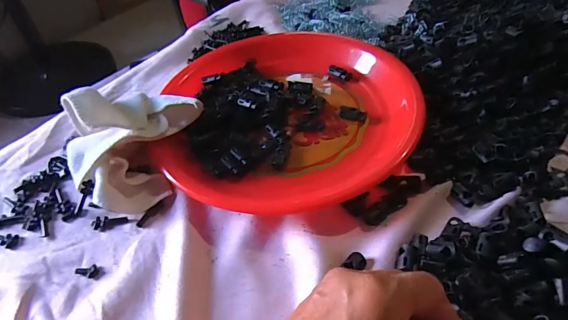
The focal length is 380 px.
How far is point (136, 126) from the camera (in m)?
0.299
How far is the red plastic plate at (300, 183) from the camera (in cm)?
38.8
